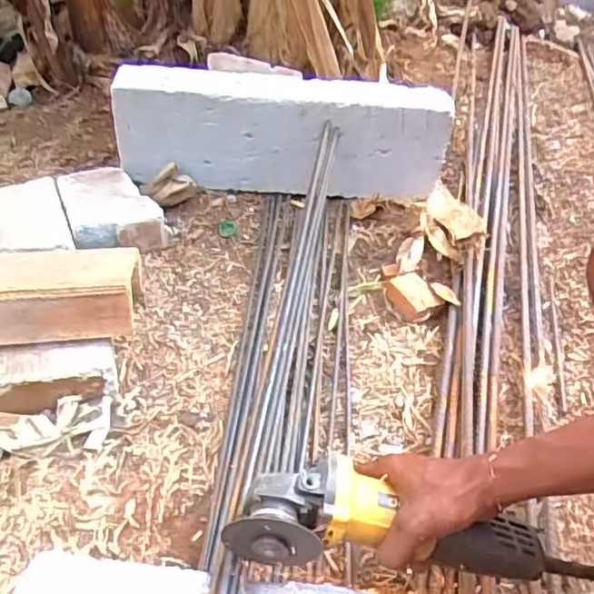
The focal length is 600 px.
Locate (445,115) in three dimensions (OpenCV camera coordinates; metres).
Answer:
(0.270, -0.329, 1.082)

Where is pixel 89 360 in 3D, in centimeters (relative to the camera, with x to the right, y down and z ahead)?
(-27.4, 8.3, 78.6)

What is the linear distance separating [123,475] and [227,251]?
470 mm

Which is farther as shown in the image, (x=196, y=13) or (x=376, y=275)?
(x=196, y=13)

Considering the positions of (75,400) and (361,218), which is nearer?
(75,400)

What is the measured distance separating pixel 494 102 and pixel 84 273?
1.200 meters

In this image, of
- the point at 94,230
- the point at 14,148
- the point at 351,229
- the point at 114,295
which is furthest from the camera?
the point at 14,148

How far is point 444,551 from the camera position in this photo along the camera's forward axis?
52.4 centimetres

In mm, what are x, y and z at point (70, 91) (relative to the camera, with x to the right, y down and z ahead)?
(-578, -525, 1520)

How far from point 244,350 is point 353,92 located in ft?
1.731

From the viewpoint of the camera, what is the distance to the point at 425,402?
2.676ft

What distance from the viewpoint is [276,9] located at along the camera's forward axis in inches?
52.79

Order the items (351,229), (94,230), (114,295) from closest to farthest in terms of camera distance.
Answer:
1. (114,295)
2. (94,230)
3. (351,229)

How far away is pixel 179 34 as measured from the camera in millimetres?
1445

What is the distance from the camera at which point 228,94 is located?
1103mm

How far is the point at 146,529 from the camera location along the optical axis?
2.225 feet

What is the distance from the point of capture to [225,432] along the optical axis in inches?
31.05

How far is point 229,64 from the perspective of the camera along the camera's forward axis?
1.327 metres

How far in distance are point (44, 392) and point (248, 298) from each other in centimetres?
34.2

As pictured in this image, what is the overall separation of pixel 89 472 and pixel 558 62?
1.947m

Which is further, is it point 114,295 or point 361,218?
point 361,218

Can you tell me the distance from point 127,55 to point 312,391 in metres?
1.040

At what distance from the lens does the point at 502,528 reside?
0.535 meters
